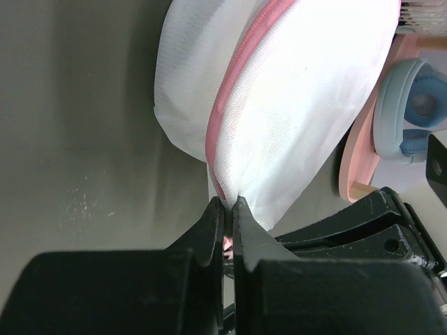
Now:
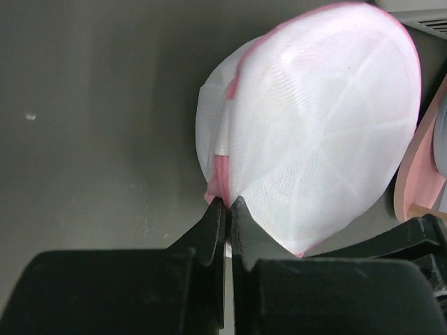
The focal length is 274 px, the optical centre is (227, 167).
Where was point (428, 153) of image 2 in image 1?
[368, 134]
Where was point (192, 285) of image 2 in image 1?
on the gripper
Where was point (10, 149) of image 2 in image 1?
out of view
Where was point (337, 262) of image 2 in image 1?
on the gripper
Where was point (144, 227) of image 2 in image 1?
[82, 204]
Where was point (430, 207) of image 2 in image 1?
[367, 184]
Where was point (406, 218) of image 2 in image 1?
[348, 196]
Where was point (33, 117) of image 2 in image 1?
out of view
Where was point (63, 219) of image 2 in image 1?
out of view
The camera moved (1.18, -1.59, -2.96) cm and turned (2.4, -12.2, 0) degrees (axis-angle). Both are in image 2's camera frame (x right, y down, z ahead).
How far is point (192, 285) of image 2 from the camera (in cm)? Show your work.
Match in image 1: it moves with the camera, so can't triangulate
Depth by eye ≈ 4.1 cm
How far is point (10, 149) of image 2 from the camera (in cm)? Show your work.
Match in image 1: out of view, so can't triangulate
Depth by eye ≈ 14.4 cm
